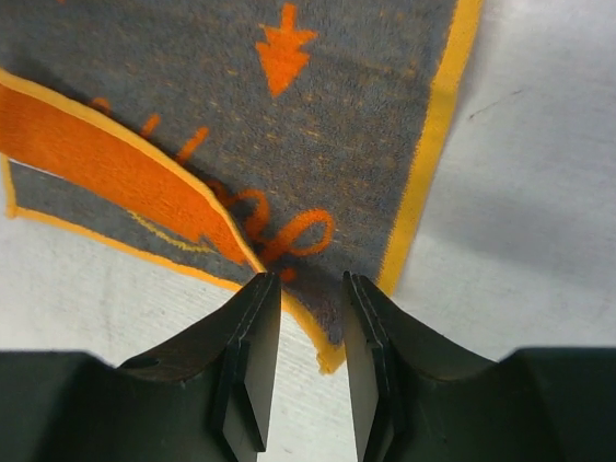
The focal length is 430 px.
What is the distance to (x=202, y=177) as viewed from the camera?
217mm

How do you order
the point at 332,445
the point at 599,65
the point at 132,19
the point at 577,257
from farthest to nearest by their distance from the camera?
the point at 332,445 → the point at 132,19 → the point at 577,257 → the point at 599,65

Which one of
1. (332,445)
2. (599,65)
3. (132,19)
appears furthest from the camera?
(332,445)

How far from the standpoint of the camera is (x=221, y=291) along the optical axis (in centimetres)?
25.1

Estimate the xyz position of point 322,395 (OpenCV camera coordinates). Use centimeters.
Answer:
(0.8, 9.7, 25.4)

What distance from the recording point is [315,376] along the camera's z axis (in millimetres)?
250

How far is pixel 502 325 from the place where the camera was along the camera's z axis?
0.658ft

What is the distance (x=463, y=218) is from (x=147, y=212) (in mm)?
161

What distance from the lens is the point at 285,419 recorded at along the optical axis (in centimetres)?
27.2

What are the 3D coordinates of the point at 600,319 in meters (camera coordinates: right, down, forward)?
(0.127, 0.038, 0.185)

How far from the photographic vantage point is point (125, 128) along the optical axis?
0.217 metres

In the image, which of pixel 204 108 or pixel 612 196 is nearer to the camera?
pixel 612 196

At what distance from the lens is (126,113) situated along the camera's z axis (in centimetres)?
22.1

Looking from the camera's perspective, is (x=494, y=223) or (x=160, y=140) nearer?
(x=494, y=223)

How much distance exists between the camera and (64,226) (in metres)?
0.272

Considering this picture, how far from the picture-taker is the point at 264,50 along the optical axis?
0.612 ft

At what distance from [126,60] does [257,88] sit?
0.073 m

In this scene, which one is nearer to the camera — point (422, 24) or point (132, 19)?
point (422, 24)

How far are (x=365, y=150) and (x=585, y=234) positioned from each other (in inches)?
3.82

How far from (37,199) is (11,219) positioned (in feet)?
0.120

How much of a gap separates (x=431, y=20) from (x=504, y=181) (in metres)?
0.071

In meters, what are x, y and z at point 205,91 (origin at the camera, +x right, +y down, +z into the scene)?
(-0.049, -0.066, 0.203)

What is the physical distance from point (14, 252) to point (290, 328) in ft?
0.681
